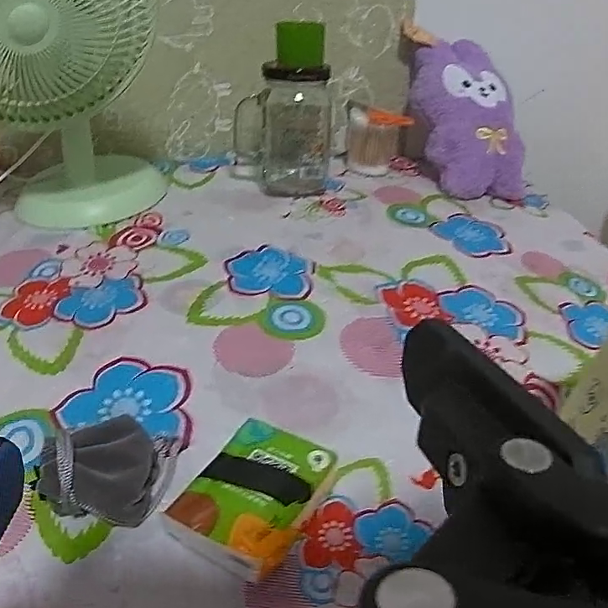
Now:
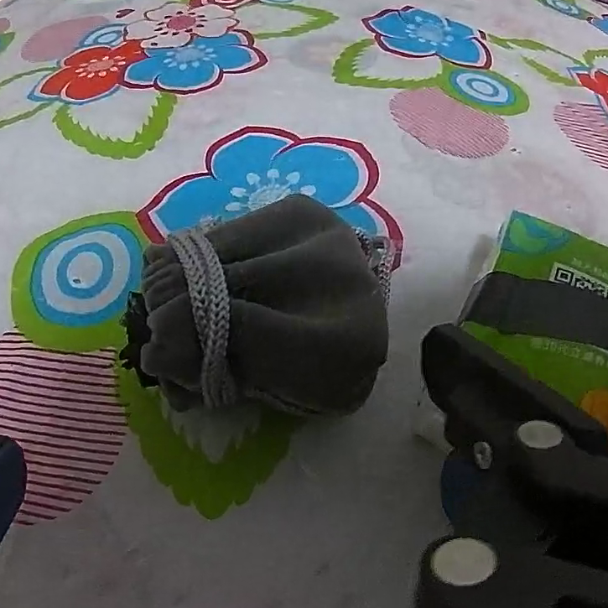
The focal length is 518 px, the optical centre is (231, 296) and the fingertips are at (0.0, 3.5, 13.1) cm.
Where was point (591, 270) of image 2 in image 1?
[278, 453]
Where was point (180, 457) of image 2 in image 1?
[57, 536]
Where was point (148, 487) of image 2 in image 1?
[40, 548]
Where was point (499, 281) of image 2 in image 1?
[222, 458]
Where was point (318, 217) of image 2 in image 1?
[127, 428]
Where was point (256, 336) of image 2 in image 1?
[85, 482]
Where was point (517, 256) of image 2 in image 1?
[236, 445]
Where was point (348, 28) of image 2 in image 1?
[211, 271]
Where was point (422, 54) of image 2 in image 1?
[257, 291]
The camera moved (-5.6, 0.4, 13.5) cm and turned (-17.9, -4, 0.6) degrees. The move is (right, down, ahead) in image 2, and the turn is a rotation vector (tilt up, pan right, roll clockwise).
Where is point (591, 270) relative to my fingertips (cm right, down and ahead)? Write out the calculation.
In image 1: (278, 453)
Lens distortion: too large to triangulate
Depth ≈ 11.3 cm
Right of the camera ≈ 9.6 cm
Down from the camera ≈ -0.7 cm
Offset = (right, down, depth) - fingertips = (9.6, -0.7, 11.3) - (0.0, 3.5, 13.1) = (9.6, -4.2, -1.8) cm
Between the fingers? no
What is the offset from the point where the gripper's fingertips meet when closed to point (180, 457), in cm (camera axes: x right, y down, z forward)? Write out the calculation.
In image 1: (57, 536)
Lens distortion: too large to triangulate
Depth ≈ 12.1 cm
Right of the camera = (x - centre x) * depth / focal length = (180 - 231) * 12.1 / 518 = -1.2 cm
Down from the camera = (y - centre y) * depth / focal length = (457 - 296) * 12.1 / 518 = 3.8 cm
Offset = (right, down, depth) - fingertips = (-1.2, 3.8, 12.1) - (0.0, 3.5, 13.1) = (-1.2, 0.3, -1.0) cm
Between the fingers? yes
